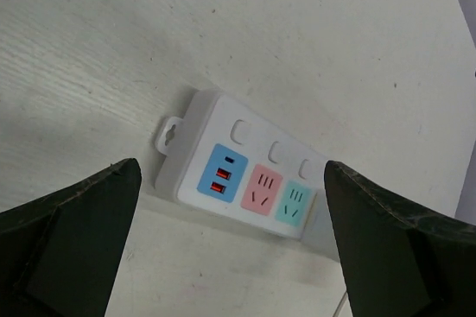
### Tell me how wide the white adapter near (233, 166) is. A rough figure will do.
About 0.08m.

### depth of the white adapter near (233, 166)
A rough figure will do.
0.24m, roughly.

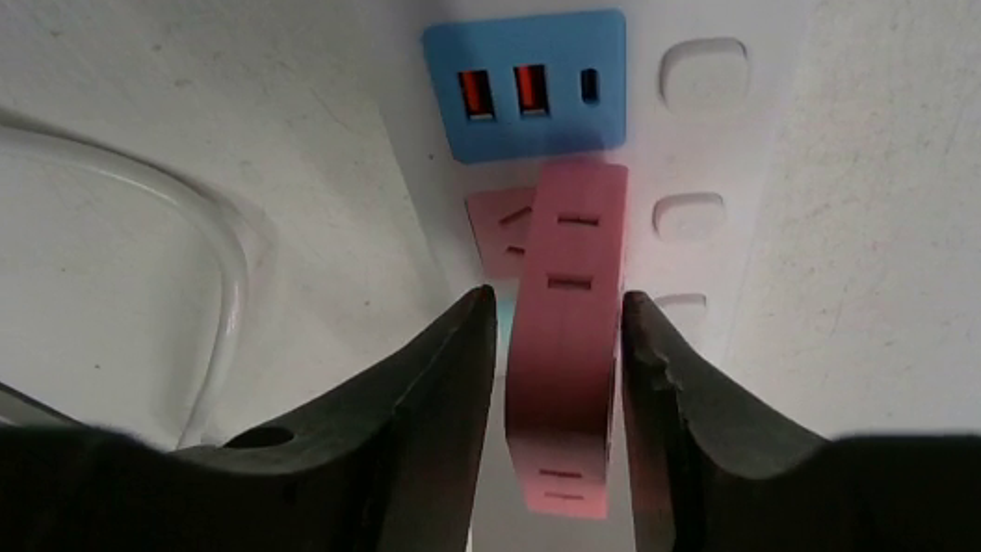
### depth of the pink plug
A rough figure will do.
0.12m, roughly.

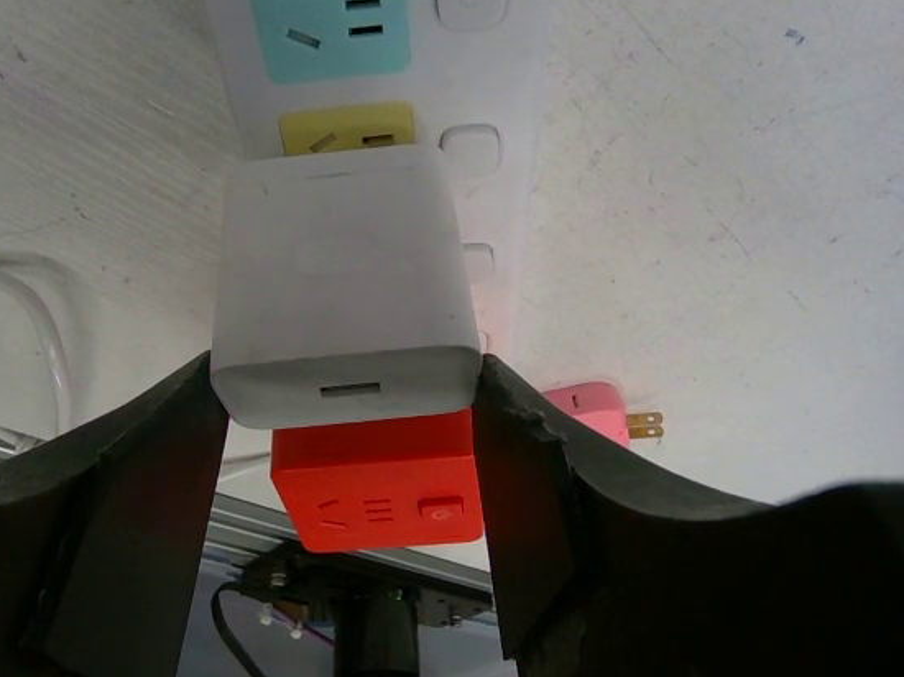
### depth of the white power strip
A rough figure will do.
0.14m, roughly.

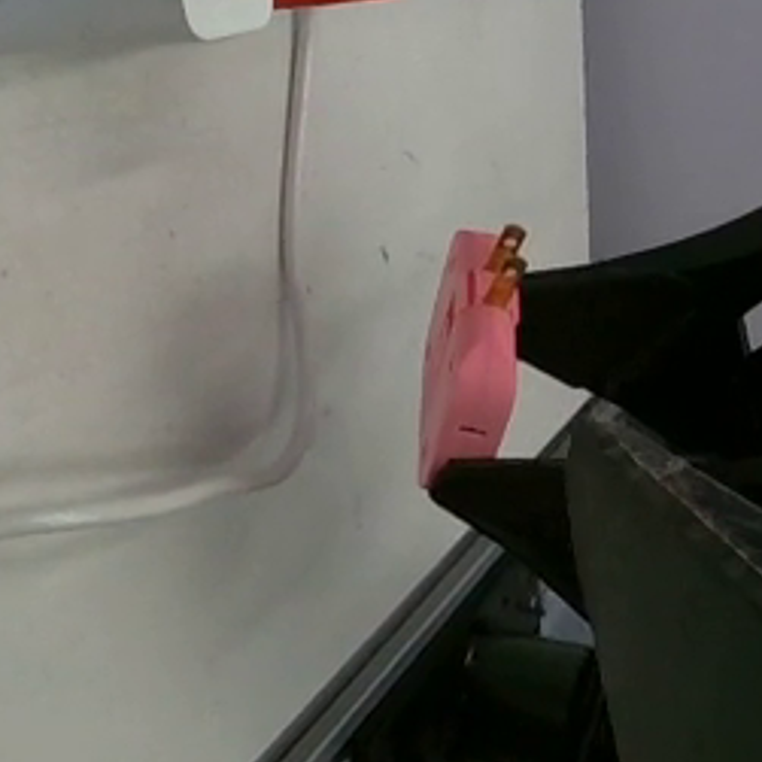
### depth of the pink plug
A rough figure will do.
0.31m, roughly.

